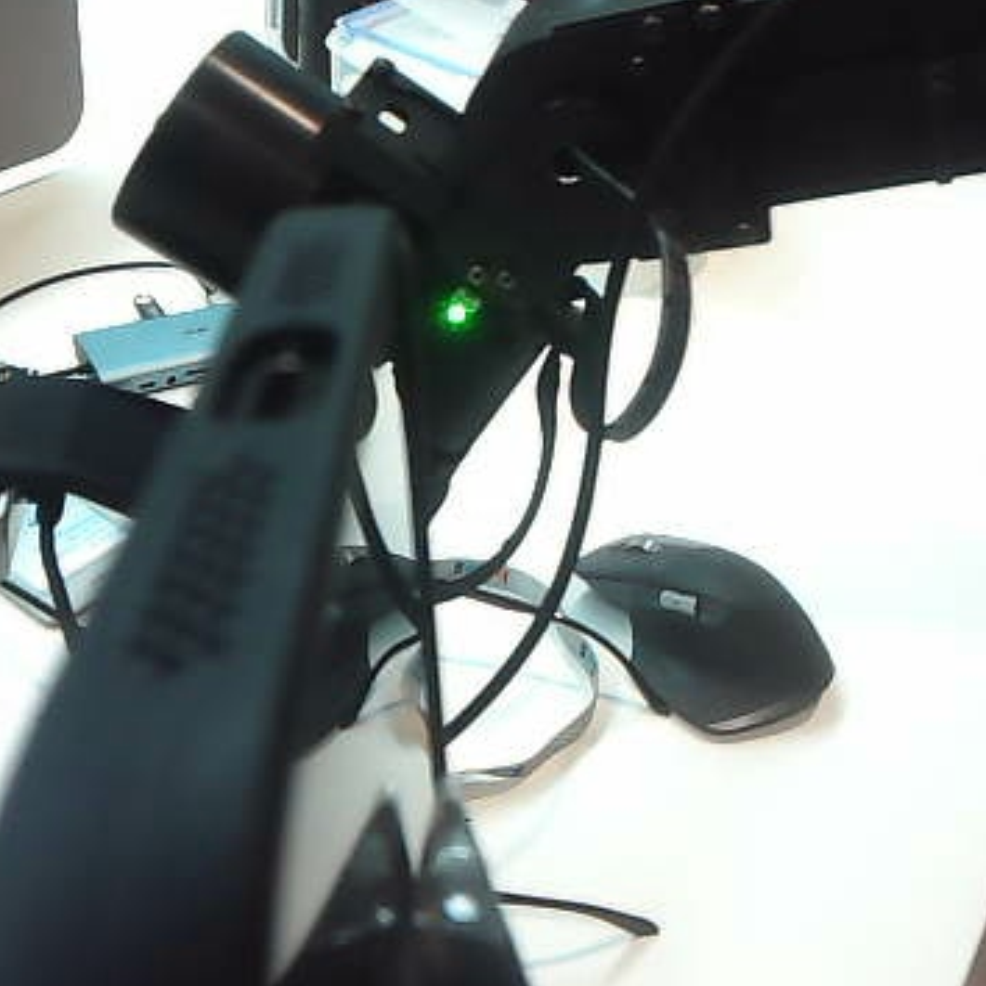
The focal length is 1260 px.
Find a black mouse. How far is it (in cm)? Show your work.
Location: (733, 655)
Endpoints: (657, 535), (769, 721)
Span in pixels = √((769 − 657)² + (721 − 535)²) = 217 px
Actual span ≈ 9.5 cm
Distance from the camera = focal length × actual span / span in pixels = 1260 × 9.5 / 217 = 55.2 cm
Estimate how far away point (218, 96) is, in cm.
30.0
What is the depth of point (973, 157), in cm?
27.4
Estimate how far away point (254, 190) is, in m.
0.305
